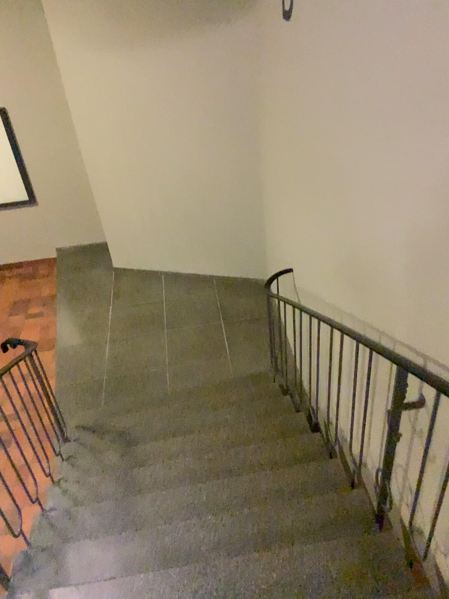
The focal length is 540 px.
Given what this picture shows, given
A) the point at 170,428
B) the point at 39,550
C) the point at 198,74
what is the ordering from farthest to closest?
1. the point at 198,74
2. the point at 170,428
3. the point at 39,550

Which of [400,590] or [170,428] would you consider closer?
[400,590]

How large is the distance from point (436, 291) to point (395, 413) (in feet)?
2.01

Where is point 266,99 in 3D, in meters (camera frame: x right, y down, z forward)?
(0.33, -1.54, 4.12)

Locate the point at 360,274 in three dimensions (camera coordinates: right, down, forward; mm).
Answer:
(632, -118, 2492)

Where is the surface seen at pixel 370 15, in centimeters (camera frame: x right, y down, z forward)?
(52, -100, 189)

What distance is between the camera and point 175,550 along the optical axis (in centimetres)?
228

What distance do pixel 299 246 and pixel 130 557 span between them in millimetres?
2275

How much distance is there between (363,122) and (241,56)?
2.77 m

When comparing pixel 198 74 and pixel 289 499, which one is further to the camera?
pixel 198 74

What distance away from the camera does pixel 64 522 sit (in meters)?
2.65

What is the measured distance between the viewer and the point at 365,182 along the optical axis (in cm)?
224

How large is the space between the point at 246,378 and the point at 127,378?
113 cm

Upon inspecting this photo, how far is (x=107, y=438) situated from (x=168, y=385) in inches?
39.0

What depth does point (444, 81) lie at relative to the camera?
57.2 inches

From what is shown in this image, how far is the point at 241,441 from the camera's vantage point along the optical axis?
3341mm

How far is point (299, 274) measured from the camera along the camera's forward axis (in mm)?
3861

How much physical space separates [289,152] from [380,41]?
1795 mm

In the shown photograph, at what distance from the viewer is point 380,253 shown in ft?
7.15

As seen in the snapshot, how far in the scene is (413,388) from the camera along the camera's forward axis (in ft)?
6.62

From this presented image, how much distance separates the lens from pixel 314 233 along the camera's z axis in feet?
10.7

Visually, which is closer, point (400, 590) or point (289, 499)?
point (400, 590)

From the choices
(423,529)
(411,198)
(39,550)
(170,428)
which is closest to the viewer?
(411,198)
